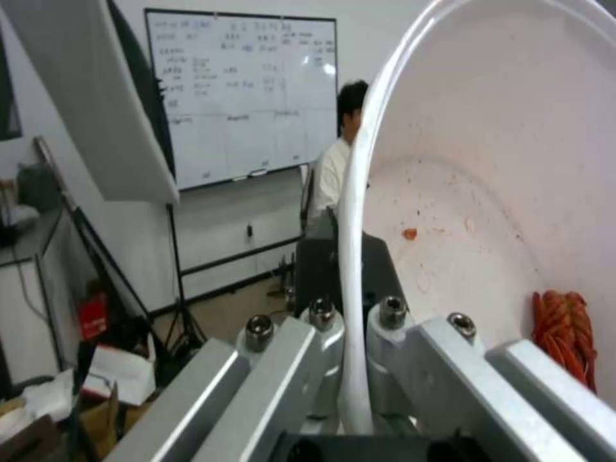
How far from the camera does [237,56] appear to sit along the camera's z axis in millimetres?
2584

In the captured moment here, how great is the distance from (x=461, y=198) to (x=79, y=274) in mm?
2820

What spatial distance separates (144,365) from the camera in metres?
1.647

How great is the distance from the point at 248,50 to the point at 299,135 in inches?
29.02

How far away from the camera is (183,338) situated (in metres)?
2.146

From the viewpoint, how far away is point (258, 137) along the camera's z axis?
280.8 centimetres

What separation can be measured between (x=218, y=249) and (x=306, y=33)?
5.657 ft

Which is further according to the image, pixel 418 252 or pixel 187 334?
pixel 187 334

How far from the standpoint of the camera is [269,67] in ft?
9.042

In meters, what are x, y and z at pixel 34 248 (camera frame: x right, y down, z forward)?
(-1.241, 0.056, 1.414)

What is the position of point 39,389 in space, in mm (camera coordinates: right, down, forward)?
(-791, 349, 916)

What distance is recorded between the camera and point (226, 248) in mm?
3018

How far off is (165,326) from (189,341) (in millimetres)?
640

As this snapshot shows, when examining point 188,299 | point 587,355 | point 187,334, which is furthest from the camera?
point 188,299

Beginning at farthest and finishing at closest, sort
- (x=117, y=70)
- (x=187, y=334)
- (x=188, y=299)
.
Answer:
(x=188, y=299)
(x=187, y=334)
(x=117, y=70)

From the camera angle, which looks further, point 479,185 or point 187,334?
point 187,334

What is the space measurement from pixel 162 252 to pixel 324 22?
7.209 feet

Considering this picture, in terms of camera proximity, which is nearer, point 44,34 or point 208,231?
point 44,34

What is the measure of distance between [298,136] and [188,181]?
3.528ft

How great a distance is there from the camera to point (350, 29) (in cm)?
315.4

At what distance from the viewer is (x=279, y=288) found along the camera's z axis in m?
3.137

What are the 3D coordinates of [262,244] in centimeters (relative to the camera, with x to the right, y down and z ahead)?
(-45.1, 9.3, 320.0)

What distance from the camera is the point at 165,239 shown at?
9.059 ft
